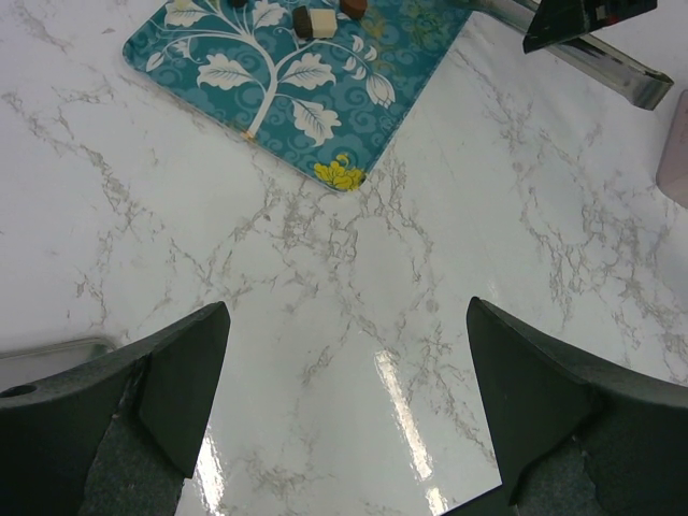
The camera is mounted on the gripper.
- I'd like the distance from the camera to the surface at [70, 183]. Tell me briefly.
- 367 millimeters from the camera.
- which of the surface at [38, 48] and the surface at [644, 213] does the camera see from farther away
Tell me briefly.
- The surface at [644, 213] is deeper.
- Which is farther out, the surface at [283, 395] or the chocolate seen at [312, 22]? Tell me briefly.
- The chocolate seen at [312, 22] is farther.
